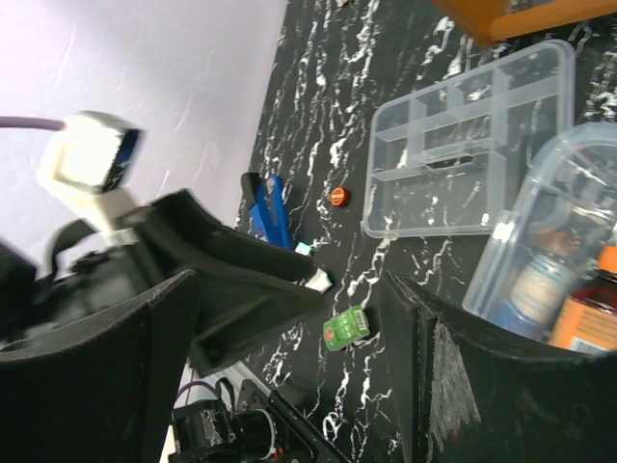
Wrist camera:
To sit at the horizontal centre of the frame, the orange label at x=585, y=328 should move left.
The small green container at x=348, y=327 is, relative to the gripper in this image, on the right.
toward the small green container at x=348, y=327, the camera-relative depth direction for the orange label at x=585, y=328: farther
